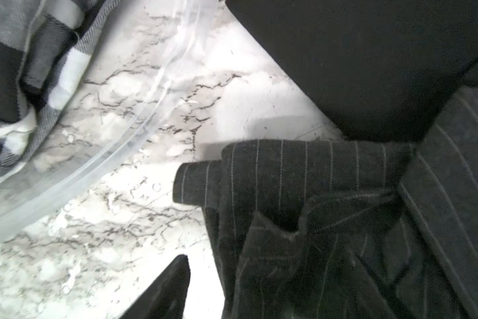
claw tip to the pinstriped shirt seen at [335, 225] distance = 0.035 m.
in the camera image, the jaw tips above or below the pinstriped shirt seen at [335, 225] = Below.
